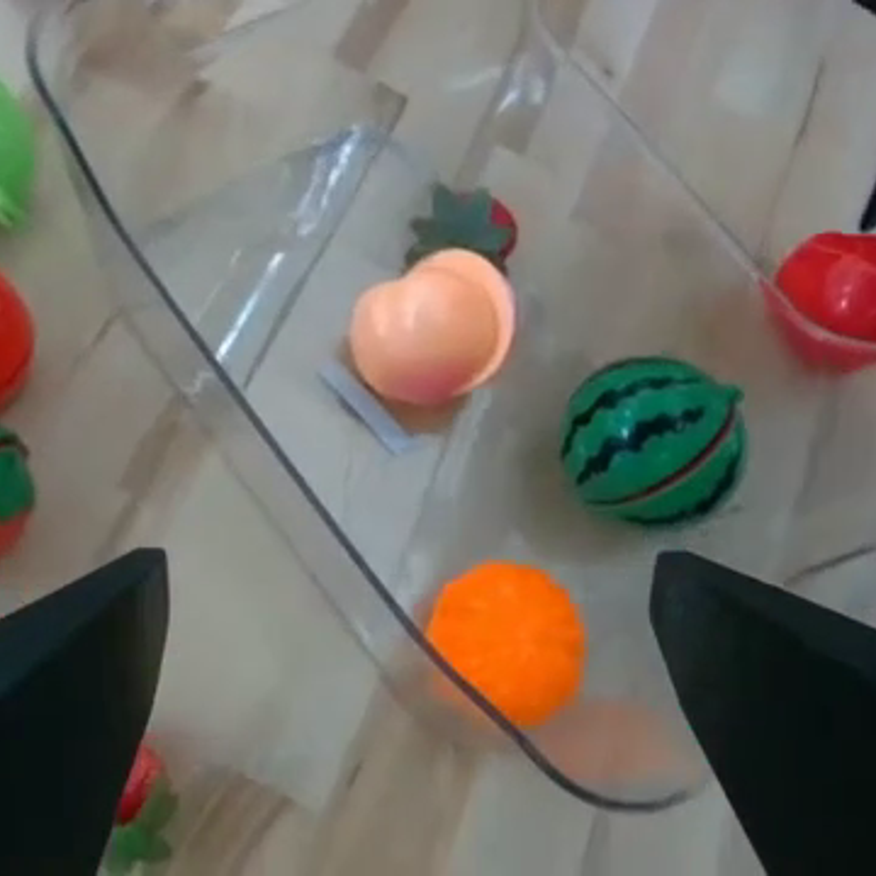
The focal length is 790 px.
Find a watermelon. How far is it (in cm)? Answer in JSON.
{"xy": [653, 439], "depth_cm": 25.5}
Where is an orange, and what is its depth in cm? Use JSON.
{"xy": [507, 643], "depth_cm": 24.1}
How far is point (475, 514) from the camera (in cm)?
29.5
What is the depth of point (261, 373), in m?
0.297
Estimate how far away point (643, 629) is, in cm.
29.4
